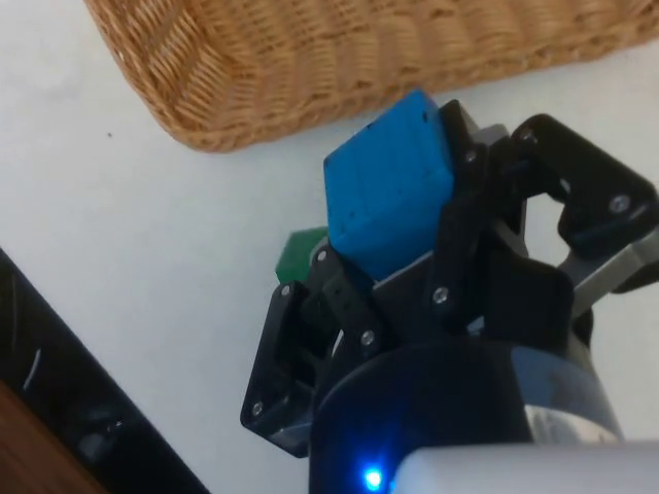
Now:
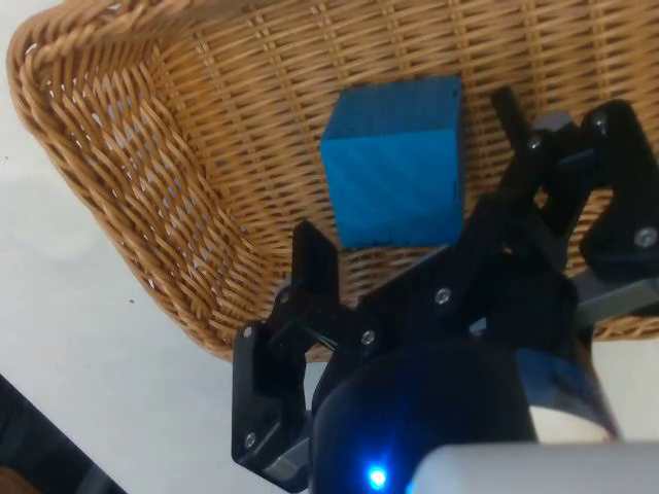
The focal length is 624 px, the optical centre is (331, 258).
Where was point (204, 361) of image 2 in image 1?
[176, 199]
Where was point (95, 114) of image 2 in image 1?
out of view
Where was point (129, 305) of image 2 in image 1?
[107, 139]
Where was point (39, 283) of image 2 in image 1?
[27, 122]
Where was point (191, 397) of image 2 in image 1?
[164, 242]
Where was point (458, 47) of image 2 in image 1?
out of view
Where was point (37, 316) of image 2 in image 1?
[25, 161]
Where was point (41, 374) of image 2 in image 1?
[27, 229]
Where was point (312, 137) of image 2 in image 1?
out of view
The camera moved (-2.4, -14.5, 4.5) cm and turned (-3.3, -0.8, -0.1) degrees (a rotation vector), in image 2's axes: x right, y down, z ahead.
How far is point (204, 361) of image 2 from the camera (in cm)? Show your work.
Same point in image 1: (176, 199)
Lens distortion: small
Corrected for the turn = (176, 199) rotated by (3.3, 0.8, 0.1) degrees = (184, 162)
Shift in y = 162 - 361 = -199 px
Pixels from centre = 162 - 258 = -96 px
Depth = (focal length * move down - pixels from centre * move ahead) / shift = (624 * (-14.5) - (-96) * 4.5) / (-199) = (-9048 - (-432)) / (-199) = -8616 / (-199) = 43.3 cm
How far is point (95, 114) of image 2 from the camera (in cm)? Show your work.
Same point in image 1: out of view, so can't triangulate
Depth ~ 27.0 cm
